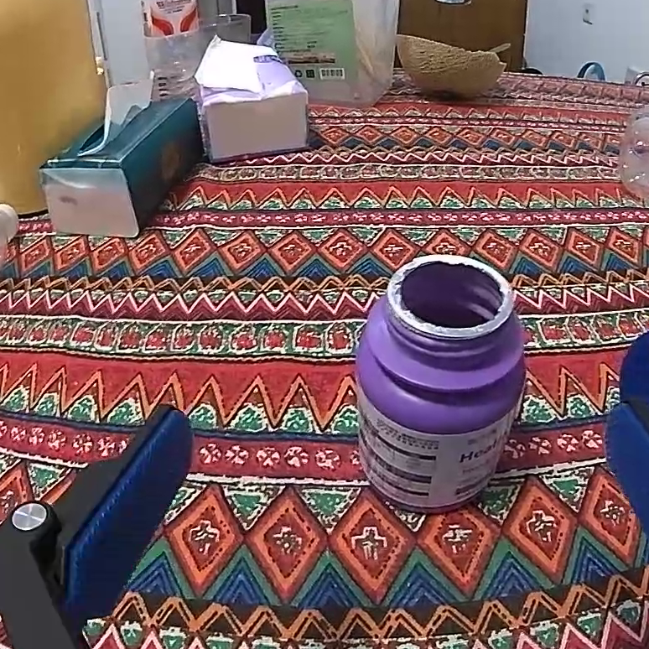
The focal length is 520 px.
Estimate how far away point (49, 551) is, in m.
0.060
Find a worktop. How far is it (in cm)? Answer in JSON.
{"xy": [267, 303], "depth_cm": 31.0}
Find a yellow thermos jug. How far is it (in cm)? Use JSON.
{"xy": [19, 34], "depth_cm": 30.2}
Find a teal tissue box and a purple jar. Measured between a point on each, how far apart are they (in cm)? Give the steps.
Teal tissue box: pixel (120, 177), depth ≈ 32.9 cm
Purple jar: pixel (442, 382), depth ≈ 15.9 cm
Gap across the image ≈ 23.4 cm
Depth gap = 32.9 − 15.9 = 17.0 cm
Distance = √(gap across the image² + depth gap²) = √(23.4² + 17.0²) = 28.9 cm
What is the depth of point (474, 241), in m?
0.372
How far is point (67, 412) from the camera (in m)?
0.227
